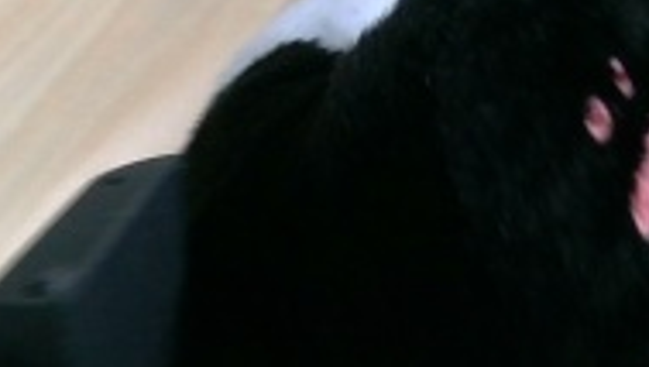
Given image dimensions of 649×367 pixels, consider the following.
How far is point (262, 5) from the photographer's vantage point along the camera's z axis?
0.277m

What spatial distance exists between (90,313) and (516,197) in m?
0.056

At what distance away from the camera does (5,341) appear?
2.61 inches

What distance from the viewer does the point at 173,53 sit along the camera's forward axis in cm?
26.3

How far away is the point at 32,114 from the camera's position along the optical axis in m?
0.246

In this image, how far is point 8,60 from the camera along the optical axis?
0.839ft

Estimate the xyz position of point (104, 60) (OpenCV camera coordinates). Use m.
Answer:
(-0.075, -0.043, 0.259)

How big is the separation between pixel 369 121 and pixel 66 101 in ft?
0.565

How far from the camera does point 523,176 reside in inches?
3.88

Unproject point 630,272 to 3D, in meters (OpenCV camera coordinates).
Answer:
(0.038, 0.011, 0.091)

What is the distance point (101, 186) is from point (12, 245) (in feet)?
0.498

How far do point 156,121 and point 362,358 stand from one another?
0.521 ft

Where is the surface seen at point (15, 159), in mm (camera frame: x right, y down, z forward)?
(-96, -8, 238)

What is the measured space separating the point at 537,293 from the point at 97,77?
0.639 ft

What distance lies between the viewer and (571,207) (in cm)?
9.9

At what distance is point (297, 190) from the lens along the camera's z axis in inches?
4.41

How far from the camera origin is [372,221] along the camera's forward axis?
10.6 centimetres
